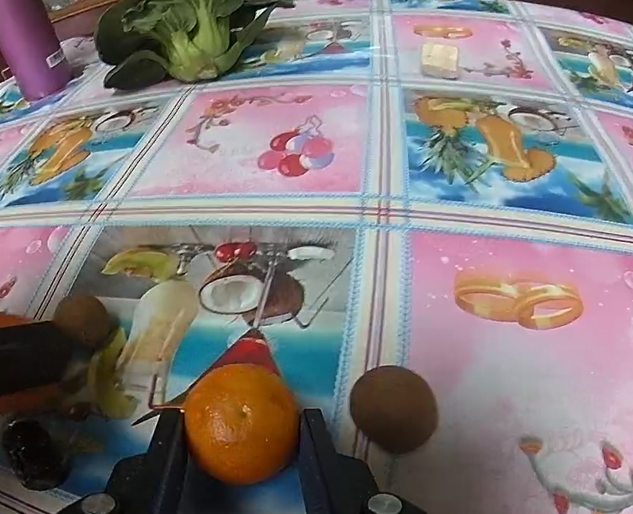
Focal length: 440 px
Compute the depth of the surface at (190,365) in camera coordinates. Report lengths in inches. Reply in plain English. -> From the lens, the surface at (190,365) is about 5.8 inches away.
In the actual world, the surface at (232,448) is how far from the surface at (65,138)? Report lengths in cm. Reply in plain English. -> The 3D distance between the surface at (232,448) and the surface at (65,138) comes to 29.6 centimetres.
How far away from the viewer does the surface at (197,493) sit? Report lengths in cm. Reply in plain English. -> From where the picture was taken, the surface at (197,493) is about 11.4 centimetres away.
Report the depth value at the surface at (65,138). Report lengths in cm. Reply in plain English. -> Along the camera's viewing axis, the surface at (65,138) is 29.6 centimetres out.
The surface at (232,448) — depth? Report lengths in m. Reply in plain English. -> The surface at (232,448) appears at a camera distance of 0.101 metres.
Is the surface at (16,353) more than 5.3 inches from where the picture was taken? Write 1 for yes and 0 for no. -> 0
